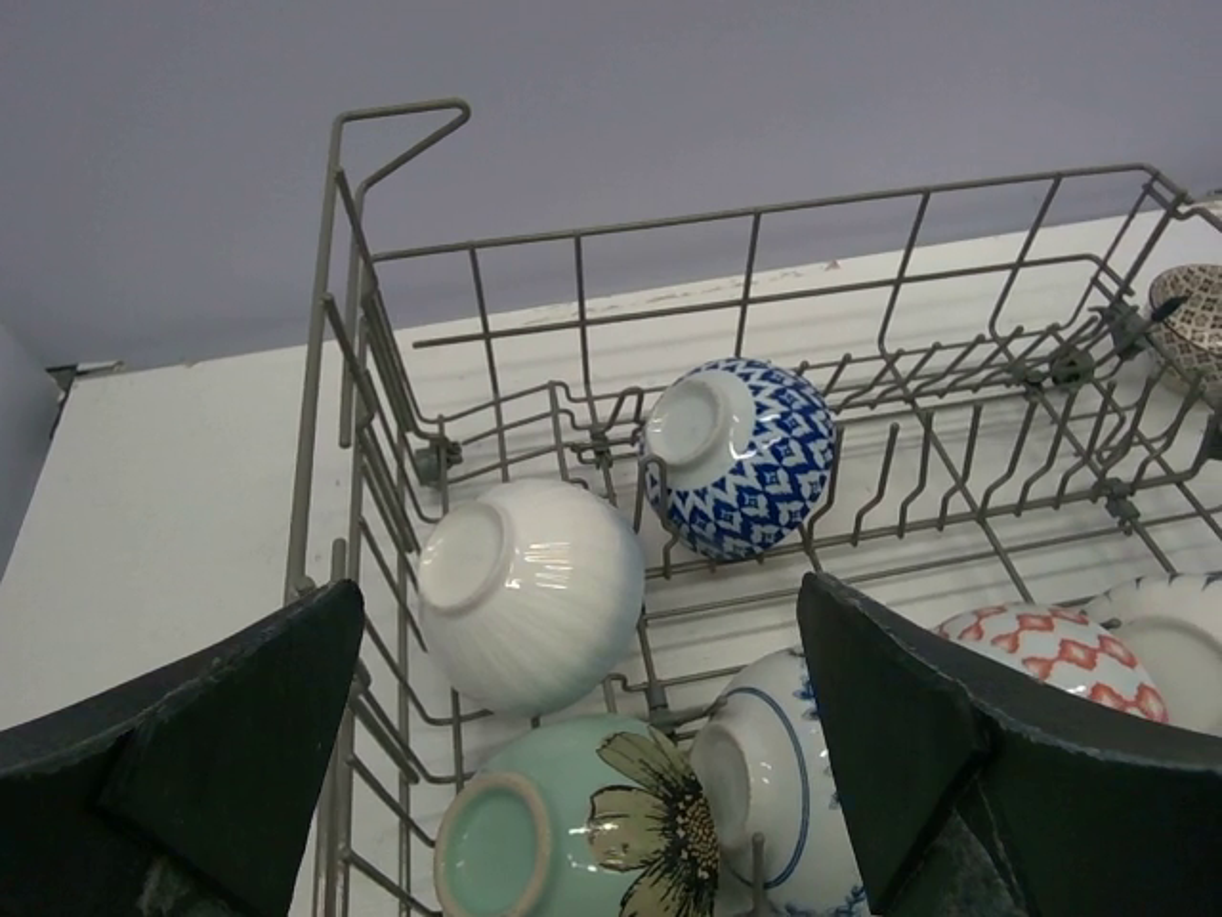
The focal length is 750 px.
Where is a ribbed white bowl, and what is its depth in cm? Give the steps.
Location: (526, 591)
Edge pixels: (529, 480), (529, 715)
Size in pixels = 715 − 480 = 235 px
True size ≈ 9.2 cm
Depth = focal length × true size ÷ size in pixels = 750 × 9.2 ÷ 235 = 29.4 cm
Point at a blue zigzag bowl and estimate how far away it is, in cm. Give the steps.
Location: (743, 457)
Edge pixels: (679, 540), (792, 371)
Size in pixels = √((792 − 679)² + (540 − 371)²) = 203 px
True size ≈ 9.6 cm
Depth = focal length × true size ÷ size in pixels = 750 × 9.6 ÷ 203 = 35.5 cm
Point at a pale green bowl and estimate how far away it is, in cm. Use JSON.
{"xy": [545, 841], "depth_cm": 22.9}
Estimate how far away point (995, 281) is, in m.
0.543
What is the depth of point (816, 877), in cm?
25.5
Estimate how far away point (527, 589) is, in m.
0.272
